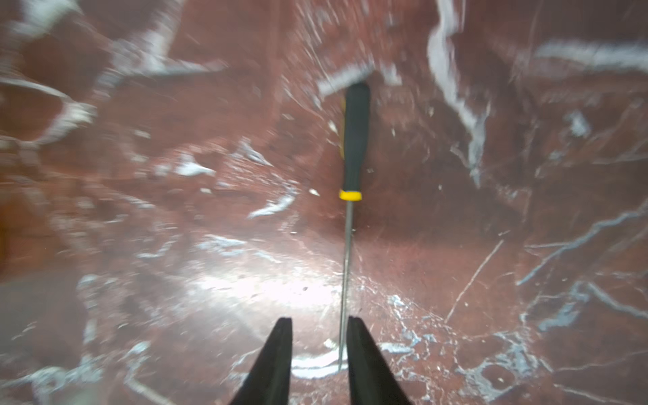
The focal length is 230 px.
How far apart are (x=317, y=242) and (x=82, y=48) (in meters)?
0.20

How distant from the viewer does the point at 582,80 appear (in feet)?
0.41

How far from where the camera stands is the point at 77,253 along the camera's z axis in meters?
0.18

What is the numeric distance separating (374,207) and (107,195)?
193 millimetres

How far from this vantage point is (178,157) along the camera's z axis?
0.16 meters

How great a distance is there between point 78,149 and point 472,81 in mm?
267

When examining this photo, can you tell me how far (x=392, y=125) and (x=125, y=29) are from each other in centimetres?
18.4

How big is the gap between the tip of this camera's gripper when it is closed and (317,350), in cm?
8.5

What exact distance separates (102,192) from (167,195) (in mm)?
52

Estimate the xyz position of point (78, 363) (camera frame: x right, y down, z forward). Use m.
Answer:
(-0.200, 0.128, 0.189)

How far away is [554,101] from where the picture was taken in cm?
12.8

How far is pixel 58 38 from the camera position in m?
0.16

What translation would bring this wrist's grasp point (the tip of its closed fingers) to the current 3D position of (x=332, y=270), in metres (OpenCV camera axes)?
(0.009, -0.006, 0.059)

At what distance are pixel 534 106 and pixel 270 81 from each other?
15.6cm

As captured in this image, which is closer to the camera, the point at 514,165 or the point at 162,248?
the point at 514,165

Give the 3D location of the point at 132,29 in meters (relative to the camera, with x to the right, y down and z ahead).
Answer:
(-0.123, -0.104, 0.150)

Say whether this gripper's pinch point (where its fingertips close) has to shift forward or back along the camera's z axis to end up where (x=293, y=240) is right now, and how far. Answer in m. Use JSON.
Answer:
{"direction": "forward", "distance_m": 0.060}

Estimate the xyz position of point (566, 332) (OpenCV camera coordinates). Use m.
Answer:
(0.156, 0.078, 0.142)

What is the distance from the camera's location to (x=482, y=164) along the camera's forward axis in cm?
13.6

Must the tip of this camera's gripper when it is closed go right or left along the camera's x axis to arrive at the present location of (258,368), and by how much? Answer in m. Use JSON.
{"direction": "left", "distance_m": 0.019}

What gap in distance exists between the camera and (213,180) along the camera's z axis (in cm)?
15.6

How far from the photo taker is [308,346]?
16.3cm

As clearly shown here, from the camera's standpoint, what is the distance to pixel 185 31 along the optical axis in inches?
5.75

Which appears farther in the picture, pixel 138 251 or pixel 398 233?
pixel 138 251

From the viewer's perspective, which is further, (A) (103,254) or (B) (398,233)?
(A) (103,254)
